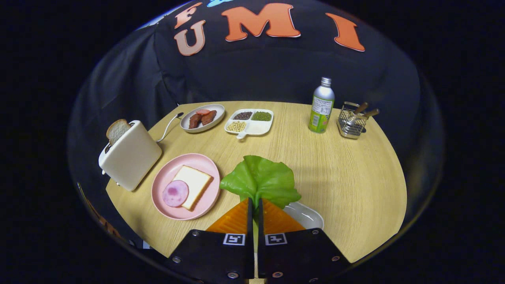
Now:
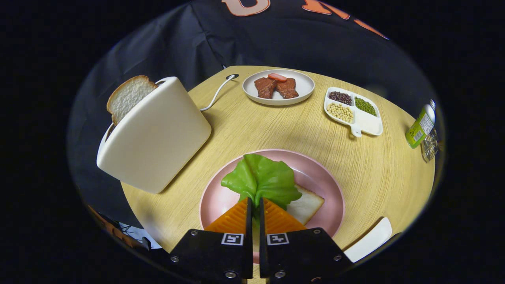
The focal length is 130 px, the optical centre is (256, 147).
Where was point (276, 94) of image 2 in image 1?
[200, 124]
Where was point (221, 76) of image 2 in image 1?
[172, 115]
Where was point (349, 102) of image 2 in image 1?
[248, 117]
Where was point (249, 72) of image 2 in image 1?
[189, 110]
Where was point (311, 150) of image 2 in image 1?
[212, 154]
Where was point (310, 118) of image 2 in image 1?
[217, 135]
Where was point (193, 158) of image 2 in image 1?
[152, 169]
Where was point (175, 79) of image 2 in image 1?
[139, 122]
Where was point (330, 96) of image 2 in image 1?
[234, 117]
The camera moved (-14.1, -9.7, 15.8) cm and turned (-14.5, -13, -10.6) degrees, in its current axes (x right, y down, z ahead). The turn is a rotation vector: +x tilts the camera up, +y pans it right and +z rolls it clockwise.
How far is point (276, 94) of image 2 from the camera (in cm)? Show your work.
Same point in image 1: (200, 124)
Lens distortion: too large to triangulate
Estimated depth ≈ 32.7 cm
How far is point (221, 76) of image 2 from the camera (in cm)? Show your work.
Same point in image 1: (172, 115)
Lens distortion: too large to triangulate
Estimated depth ≈ 50.6 cm
